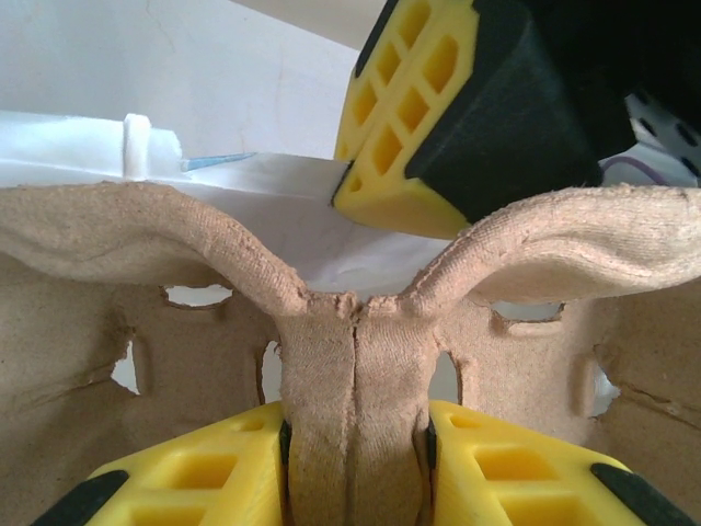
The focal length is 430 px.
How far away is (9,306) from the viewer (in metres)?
0.094

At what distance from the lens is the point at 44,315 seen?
0.099 metres

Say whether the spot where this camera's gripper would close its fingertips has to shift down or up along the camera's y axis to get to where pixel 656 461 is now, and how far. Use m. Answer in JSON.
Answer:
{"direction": "down", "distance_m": 0.018}

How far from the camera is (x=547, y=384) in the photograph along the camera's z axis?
0.114m

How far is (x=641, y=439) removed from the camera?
117 millimetres

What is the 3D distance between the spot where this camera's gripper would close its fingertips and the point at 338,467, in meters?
0.022

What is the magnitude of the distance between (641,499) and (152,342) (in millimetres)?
106

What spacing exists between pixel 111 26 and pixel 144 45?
41 mm

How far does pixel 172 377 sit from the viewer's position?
4.41 inches

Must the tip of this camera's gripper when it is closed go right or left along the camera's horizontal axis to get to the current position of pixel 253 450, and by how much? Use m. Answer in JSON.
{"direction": "left", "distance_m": 0.017}

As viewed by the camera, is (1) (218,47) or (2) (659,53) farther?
(1) (218,47)

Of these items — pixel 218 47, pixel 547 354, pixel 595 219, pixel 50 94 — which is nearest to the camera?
pixel 595 219

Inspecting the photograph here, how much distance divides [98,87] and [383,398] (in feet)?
1.619

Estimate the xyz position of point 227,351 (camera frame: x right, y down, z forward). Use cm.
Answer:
(-3.1, 2.2, 10.8)

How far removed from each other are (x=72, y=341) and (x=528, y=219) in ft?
0.354

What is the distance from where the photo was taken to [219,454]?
0.071 m

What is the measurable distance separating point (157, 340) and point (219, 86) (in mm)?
434

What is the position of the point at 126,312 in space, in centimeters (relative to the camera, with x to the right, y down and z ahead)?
(-5.8, 1.3, 11.0)

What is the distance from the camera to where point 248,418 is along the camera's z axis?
0.082 m

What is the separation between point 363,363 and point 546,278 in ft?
0.130

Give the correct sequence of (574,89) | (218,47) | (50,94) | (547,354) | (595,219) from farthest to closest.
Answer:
(218,47) → (50,94) → (547,354) → (574,89) → (595,219)

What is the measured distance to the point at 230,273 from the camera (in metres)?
0.071

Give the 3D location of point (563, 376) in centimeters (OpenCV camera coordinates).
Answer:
(5.7, 3.1, 11.5)

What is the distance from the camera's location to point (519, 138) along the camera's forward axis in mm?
90

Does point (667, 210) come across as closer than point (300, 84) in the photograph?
Yes

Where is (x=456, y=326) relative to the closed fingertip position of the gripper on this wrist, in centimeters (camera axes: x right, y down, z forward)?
(2.4, -1.9, 1.1)

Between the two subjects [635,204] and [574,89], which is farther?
[574,89]
